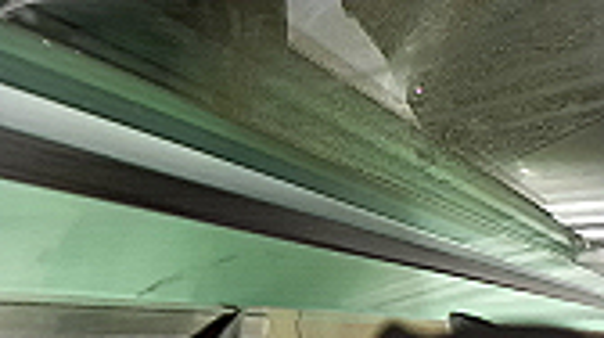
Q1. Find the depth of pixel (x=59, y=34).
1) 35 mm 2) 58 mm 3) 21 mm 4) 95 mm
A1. 4)

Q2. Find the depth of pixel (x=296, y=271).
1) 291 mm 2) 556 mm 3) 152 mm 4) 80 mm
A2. 3)

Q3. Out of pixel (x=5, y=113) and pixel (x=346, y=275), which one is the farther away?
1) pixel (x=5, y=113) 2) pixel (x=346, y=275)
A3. 2)

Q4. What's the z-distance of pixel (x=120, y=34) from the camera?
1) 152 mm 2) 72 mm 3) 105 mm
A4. 3)

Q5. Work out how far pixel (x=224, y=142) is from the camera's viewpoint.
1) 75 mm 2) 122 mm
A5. 2)

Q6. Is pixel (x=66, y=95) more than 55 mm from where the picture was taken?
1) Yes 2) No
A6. 1)

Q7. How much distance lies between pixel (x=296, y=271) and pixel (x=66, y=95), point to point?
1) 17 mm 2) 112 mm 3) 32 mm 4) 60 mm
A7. 2)

